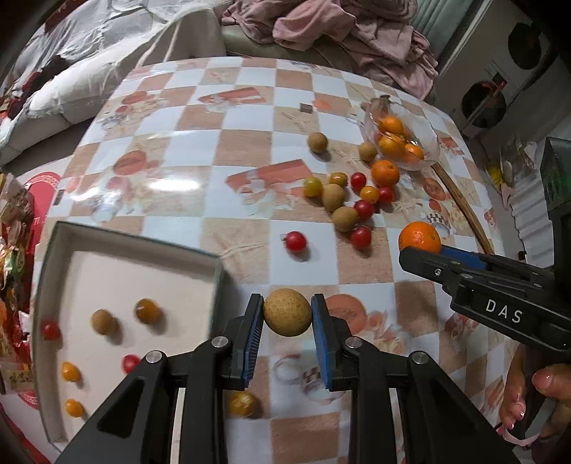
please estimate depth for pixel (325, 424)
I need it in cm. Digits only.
15.4

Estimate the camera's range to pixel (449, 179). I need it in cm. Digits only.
28.1

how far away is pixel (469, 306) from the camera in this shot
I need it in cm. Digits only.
7.7

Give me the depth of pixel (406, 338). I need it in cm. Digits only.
19.4

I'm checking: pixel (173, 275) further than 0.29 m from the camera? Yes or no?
No

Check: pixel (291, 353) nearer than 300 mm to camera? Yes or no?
Yes

